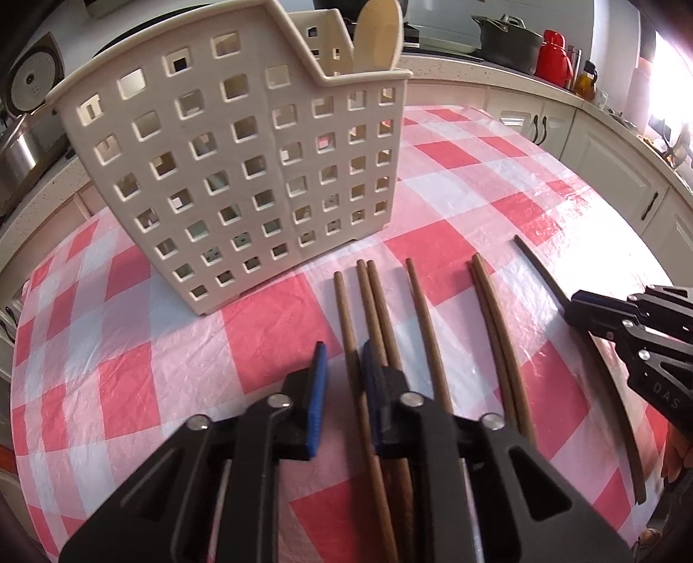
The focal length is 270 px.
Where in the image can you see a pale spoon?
(374, 34)

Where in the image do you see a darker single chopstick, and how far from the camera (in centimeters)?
(537, 264), 16.1 centimeters

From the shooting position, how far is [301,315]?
5.81 inches

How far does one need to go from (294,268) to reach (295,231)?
0.03 m

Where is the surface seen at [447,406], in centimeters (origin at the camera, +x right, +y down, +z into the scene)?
(4.9, 5.8, 11.1)

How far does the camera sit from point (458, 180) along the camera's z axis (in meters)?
0.22

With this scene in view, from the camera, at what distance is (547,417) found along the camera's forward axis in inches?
4.02

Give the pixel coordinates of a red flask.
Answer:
[552, 56]

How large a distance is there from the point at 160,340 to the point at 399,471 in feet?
0.51

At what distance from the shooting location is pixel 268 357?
0.13 metres

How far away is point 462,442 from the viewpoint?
0.06 m

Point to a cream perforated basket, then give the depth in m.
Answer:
(243, 173), 0.099 m

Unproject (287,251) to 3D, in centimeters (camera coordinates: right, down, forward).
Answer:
(-3.3, -1.9, 14.9)

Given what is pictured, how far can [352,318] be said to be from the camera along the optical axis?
145 mm

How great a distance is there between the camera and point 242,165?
0.316 feet

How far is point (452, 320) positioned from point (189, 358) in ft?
0.50

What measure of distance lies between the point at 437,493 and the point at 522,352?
11.8cm

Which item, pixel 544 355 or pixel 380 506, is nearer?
pixel 380 506

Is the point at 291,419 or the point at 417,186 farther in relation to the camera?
the point at 417,186

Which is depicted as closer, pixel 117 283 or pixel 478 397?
pixel 478 397

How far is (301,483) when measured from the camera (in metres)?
0.10
